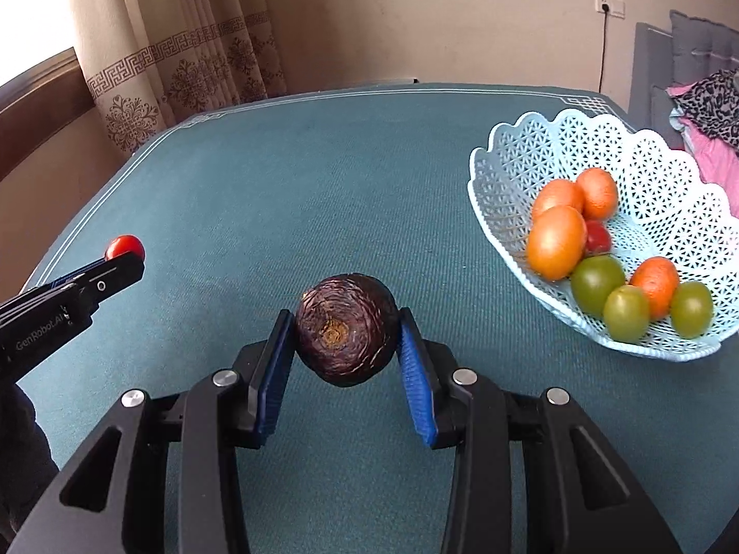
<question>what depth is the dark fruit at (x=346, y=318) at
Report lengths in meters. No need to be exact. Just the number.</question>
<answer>0.11</answer>
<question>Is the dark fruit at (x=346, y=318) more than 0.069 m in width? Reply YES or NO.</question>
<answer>NO.</answer>
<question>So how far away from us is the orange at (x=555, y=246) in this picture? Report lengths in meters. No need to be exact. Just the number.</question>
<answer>0.14</answer>
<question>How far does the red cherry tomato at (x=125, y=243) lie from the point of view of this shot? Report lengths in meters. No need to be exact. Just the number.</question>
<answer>0.17</answer>
